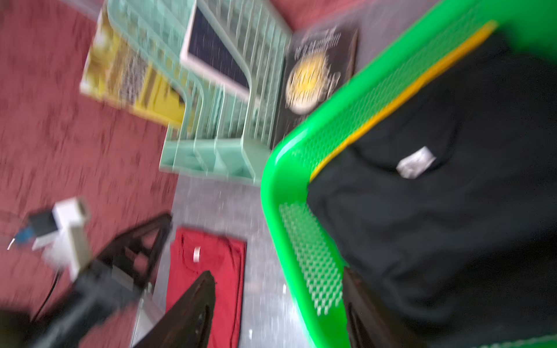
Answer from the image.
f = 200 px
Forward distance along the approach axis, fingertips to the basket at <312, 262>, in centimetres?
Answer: 12.0
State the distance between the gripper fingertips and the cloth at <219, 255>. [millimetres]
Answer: 407
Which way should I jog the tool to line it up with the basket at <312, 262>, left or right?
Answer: right
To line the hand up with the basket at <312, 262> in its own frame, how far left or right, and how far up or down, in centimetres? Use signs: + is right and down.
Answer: (4.8, 13.0)
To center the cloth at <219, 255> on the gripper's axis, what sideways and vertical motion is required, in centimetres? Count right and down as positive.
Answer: (-13.3, 28.0)
